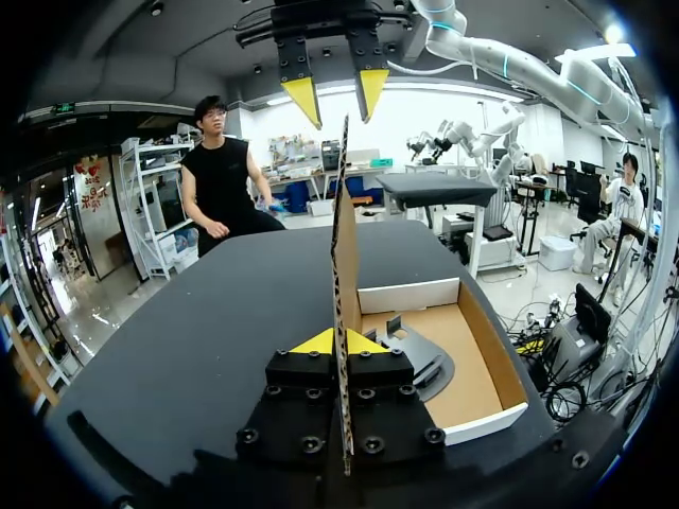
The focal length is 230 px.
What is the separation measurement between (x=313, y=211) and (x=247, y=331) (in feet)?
12.95

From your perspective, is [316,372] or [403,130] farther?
[403,130]

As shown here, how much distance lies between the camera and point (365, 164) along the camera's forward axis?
4392mm

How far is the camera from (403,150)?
432.8 cm

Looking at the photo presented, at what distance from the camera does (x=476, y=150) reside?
1.11 metres

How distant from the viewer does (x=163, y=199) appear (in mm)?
2264

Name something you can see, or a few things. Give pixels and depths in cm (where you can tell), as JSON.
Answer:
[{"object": "lid", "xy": [343, 243]}, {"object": "stand", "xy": [419, 355], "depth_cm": 17.6}]

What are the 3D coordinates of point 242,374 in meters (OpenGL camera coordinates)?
(-0.112, -0.142, -0.207)

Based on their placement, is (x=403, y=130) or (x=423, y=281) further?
(x=403, y=130)

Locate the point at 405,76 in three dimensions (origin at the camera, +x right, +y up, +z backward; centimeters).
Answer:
(131.2, 351.9, -344.1)

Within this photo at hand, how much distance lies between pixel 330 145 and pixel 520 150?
355.0 centimetres

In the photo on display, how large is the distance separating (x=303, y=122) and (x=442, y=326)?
16.556 feet

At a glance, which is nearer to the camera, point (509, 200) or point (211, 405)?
point (211, 405)

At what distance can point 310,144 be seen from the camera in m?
4.46

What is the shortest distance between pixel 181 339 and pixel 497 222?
215.0 centimetres

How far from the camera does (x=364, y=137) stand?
4316 millimetres

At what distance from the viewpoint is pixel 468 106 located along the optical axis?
3.74 metres

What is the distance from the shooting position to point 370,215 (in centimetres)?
235.7
